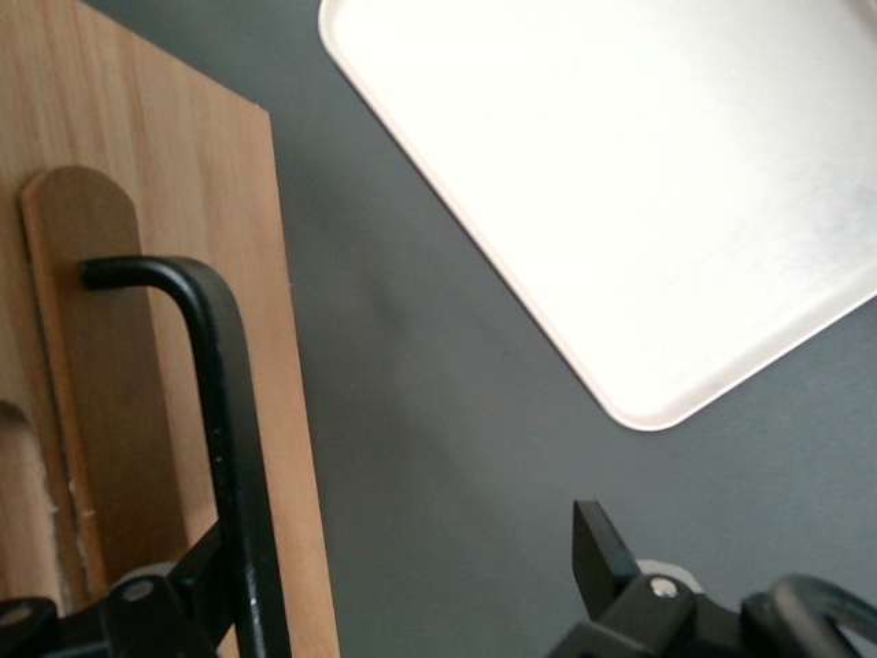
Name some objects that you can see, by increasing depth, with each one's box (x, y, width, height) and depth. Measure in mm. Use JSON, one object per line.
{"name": "wooden box with handle", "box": [0, 0, 338, 657], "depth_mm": 154}
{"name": "white tray", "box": [321, 0, 556, 430], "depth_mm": 346}

